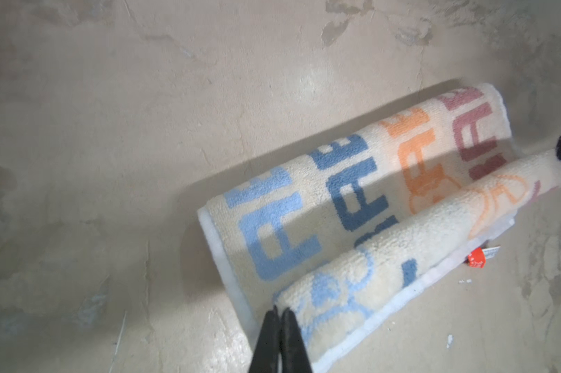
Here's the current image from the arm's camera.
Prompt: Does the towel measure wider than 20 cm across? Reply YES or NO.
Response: NO

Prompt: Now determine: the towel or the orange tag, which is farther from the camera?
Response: orange tag

